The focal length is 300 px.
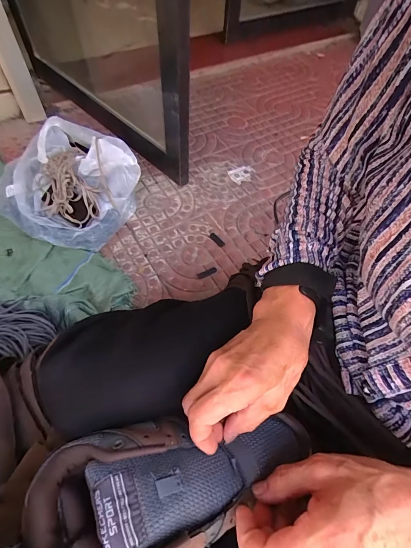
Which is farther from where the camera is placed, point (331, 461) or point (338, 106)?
point (338, 106)

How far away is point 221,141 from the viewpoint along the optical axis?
125.5cm

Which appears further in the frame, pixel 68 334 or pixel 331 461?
pixel 68 334

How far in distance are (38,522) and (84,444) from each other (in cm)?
4.9

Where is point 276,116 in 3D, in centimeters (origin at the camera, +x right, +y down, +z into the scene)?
(33.9, -75.1, 143.4)

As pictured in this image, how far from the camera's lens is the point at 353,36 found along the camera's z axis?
211.6 cm

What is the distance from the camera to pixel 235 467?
0.24 metres

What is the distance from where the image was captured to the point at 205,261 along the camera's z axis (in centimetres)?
89.4

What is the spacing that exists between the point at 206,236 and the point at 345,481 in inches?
31.66

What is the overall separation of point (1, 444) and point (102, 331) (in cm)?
27.4

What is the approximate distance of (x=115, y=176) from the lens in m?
0.86

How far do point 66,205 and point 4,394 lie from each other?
0.57 meters

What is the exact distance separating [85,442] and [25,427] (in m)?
0.28

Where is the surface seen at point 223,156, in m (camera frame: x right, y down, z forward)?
(0.071, -0.464, 1.186)

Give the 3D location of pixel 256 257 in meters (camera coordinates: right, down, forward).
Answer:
(0.158, -0.051, 0.934)

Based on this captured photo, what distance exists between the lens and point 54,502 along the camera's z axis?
0.21 m

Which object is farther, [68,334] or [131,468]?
[68,334]

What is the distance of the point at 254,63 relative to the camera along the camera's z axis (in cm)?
165.7

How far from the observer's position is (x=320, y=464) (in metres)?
0.21

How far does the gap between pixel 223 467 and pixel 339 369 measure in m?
0.15

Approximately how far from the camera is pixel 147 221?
3.184 feet

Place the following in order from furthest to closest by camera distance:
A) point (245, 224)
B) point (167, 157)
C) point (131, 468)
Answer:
point (167, 157) → point (245, 224) → point (131, 468)

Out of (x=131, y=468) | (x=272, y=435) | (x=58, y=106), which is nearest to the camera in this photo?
(x=131, y=468)
